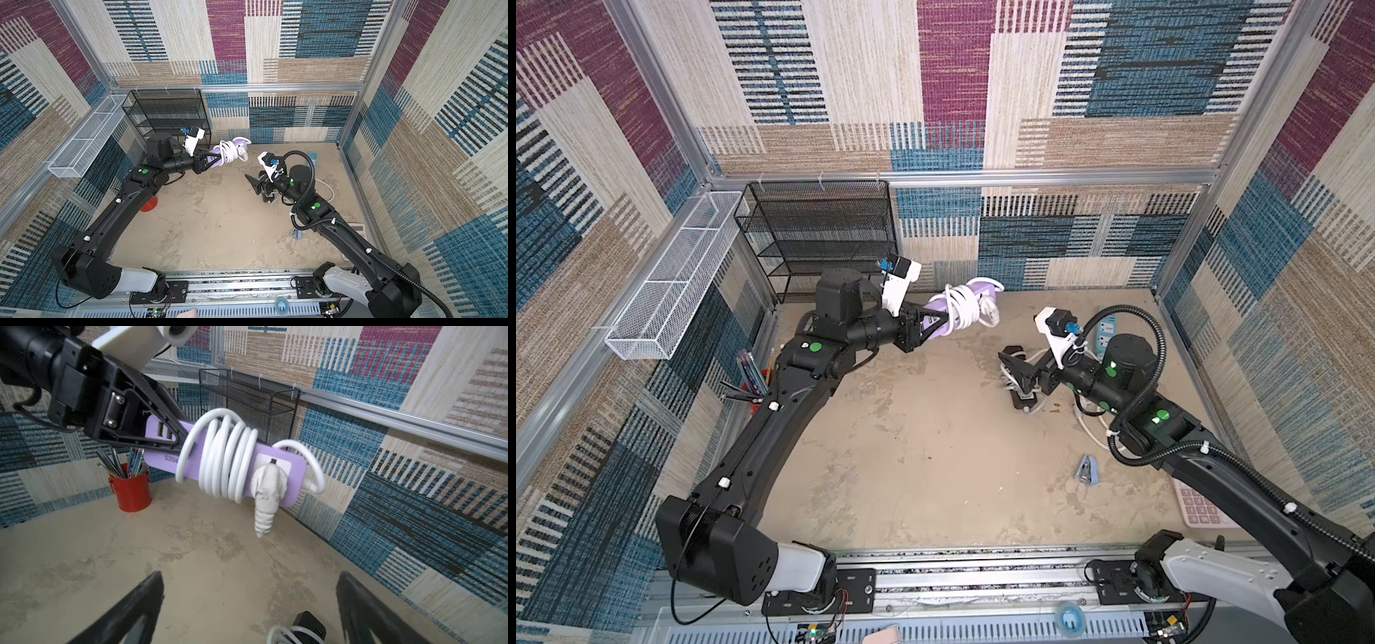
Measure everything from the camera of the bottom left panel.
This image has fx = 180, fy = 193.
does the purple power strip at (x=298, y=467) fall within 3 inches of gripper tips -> No
